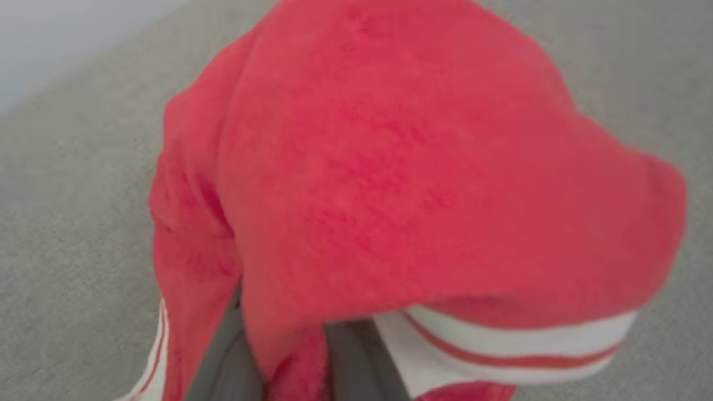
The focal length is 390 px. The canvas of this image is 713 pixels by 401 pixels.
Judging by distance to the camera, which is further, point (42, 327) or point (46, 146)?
point (46, 146)

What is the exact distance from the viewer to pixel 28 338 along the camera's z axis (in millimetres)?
200

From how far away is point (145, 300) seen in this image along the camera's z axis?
213mm

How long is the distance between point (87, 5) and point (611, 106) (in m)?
0.482

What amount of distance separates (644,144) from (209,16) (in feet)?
1.117

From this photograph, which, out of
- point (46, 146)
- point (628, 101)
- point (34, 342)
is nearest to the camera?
point (34, 342)

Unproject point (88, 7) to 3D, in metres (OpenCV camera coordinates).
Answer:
(-0.277, -0.200, 0.355)

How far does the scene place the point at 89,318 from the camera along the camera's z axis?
0.207 meters

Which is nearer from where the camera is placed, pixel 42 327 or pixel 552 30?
pixel 42 327

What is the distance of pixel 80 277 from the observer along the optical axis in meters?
0.214

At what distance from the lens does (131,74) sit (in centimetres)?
27.0

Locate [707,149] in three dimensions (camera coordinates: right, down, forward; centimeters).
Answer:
(25.4, -3.7, 30.6)

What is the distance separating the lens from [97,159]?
24.1 cm

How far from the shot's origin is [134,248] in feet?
0.727

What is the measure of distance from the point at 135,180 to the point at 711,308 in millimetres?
381

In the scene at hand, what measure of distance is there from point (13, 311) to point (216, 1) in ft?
0.886

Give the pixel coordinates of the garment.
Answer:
[399, 160]

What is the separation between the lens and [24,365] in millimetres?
196
